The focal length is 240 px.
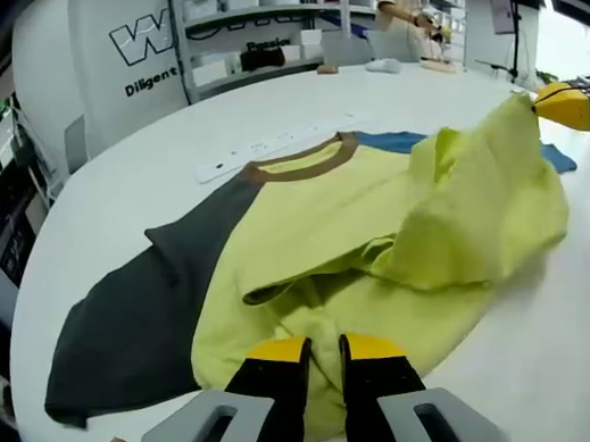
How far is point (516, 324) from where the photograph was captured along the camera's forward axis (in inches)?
3.65

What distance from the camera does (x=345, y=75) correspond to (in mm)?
710

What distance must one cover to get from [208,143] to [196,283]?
285 millimetres

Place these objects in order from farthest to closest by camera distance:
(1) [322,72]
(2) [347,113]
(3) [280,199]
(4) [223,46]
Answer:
(4) [223,46], (1) [322,72], (2) [347,113], (3) [280,199]

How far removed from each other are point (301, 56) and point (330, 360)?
2.36m

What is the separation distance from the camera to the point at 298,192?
0.22 m

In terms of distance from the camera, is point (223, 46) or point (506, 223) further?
point (223, 46)

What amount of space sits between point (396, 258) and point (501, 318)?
8.6cm

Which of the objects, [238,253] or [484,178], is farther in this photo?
[238,253]

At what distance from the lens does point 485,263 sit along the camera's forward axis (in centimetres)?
10.1

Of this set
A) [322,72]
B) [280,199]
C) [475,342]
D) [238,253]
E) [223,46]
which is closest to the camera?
[475,342]

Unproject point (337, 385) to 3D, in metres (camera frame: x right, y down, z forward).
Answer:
(0.018, 0.081, 0.097)

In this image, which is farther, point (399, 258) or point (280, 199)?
point (280, 199)

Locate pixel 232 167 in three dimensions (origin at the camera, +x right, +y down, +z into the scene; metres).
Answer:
(-0.078, -0.066, 0.289)

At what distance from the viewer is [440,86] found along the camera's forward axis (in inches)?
21.98

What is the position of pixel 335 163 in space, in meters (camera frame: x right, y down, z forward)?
(0.042, -0.062, 0.249)

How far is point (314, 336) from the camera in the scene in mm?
120

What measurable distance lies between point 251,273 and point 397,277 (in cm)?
8.3

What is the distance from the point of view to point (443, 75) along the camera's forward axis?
76.1cm

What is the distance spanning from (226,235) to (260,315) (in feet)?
0.27

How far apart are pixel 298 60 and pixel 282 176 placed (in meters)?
2.06

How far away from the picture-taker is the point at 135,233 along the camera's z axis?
8.98 inches

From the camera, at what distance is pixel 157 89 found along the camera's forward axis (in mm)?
1763
